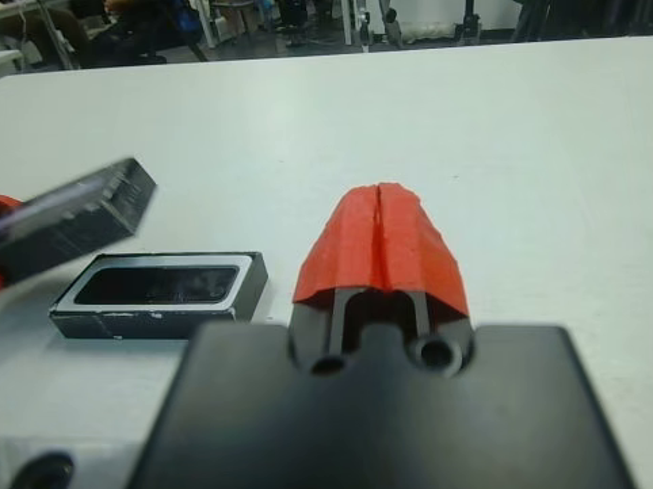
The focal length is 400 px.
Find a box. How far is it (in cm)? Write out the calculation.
Location: (161, 294)
Opposite edges: (58, 298), (260, 294)
Size in pixels = √((260 - 58)² + (298 - 294)²) = 202 px
Actual size ≈ 10.8 cm
Distance = focal length · actual size / size in pixels = 400 · 10.8 / 202 = 21.4 cm
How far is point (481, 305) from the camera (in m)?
0.22
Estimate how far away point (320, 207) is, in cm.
31.0
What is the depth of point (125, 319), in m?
0.21
